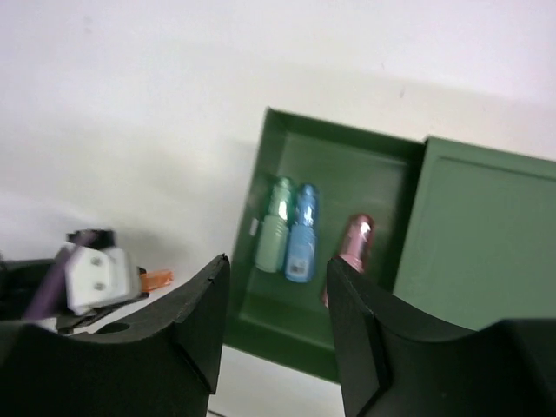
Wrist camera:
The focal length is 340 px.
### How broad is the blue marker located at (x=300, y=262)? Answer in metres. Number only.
0.022

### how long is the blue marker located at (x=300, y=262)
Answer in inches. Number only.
3.3

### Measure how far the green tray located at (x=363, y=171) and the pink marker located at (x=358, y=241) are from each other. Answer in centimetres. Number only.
6.2

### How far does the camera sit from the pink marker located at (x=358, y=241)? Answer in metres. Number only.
0.288

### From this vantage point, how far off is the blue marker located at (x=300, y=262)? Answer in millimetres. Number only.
294

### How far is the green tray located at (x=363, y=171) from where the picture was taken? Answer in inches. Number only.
11.8

